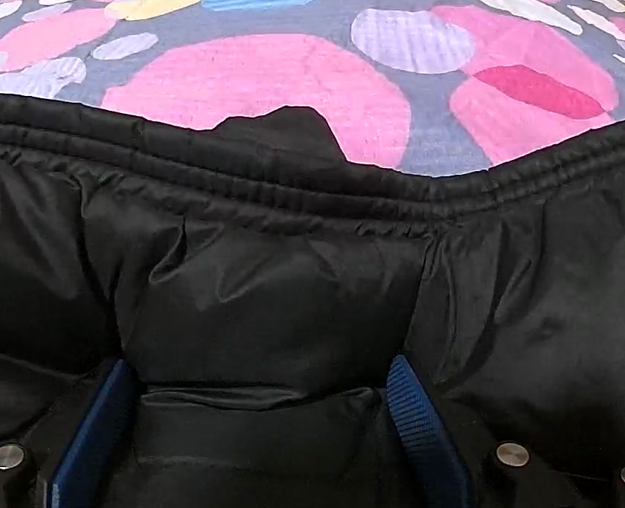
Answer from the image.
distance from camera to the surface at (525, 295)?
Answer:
11.7 centimetres
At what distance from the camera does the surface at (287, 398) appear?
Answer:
11.0 centimetres
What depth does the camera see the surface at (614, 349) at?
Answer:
10.1 centimetres
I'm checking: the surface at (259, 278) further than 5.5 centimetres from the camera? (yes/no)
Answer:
Yes
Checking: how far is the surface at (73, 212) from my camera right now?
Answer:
10.9 centimetres
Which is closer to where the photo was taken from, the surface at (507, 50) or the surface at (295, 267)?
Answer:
The surface at (295, 267)
